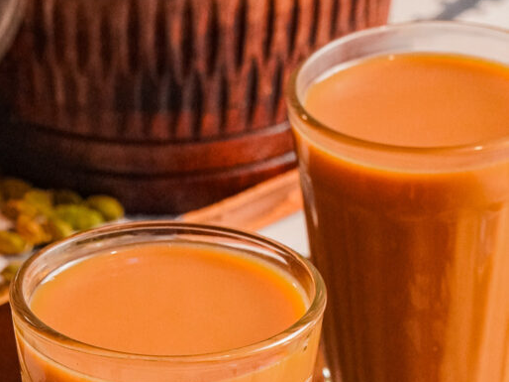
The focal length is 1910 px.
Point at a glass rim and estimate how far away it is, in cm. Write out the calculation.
Location: (158, 232)
Opposite edges: (12, 287), (326, 293)
Size in pixels = sqrt((326 - 12)**2 + (293 - 287)**2) = 314 px
Real size ~ 6.9 cm
Distance from the camera = focal length * real size / size in pixels = 1910 * 6.9 / 314 = 42.0 cm
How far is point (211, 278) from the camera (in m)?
0.434
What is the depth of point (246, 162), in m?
0.677
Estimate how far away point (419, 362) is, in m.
0.514
